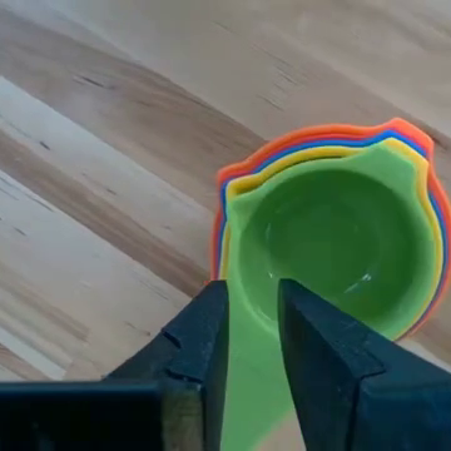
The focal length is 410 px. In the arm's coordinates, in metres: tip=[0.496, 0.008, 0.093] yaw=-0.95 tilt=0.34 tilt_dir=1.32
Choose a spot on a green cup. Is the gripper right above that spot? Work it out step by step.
Green cup: pixel (331, 231)
Going straight down, the gripper lands at: (273, 263)
Error right in the image ≈ 0.022 m
Error up in the image ≈ 0.013 m
Image right, in the arm's axes = (cos(yaw), sin(yaw)) = (cos(-0.95), sin(-0.95)) = (0.582, -0.813)
Image up, in the arm's axes = (-sin(yaw), cos(yaw)) = (0.813, 0.582)
Move = error right × image right + error up × image up = 0.022 × (0.582, -0.813) + 0.013 × (0.813, 0.582) = (0.023, -0.010) m
New position = tip + move = (0.496, 0.008) + (0.023, -0.010) = (0.519, -0.002) m
Distance to move = √(0.023² + (-0.010)²) = 0.025 m
Lined up (within 0.02 m)? 0.025 ≥ 0.02, so no
